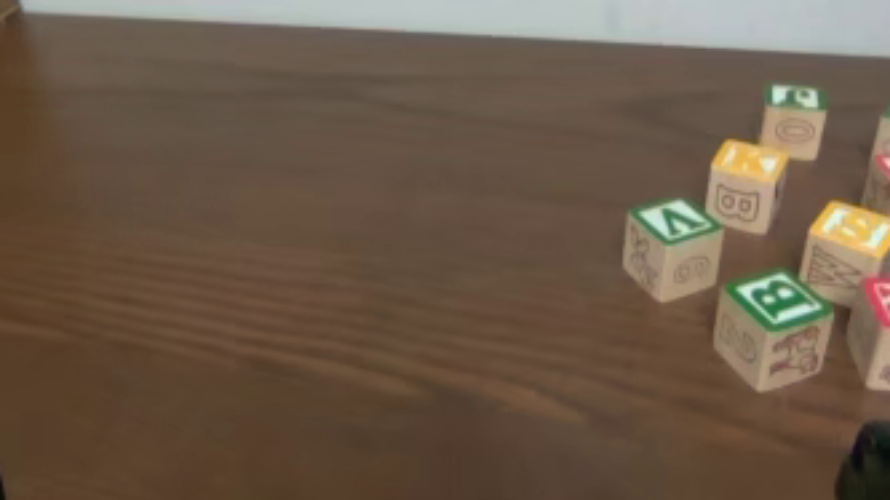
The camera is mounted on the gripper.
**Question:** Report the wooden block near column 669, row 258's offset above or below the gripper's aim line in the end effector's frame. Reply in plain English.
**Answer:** You'd move 120 mm down.

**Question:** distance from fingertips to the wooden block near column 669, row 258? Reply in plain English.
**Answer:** It measures 285 mm.

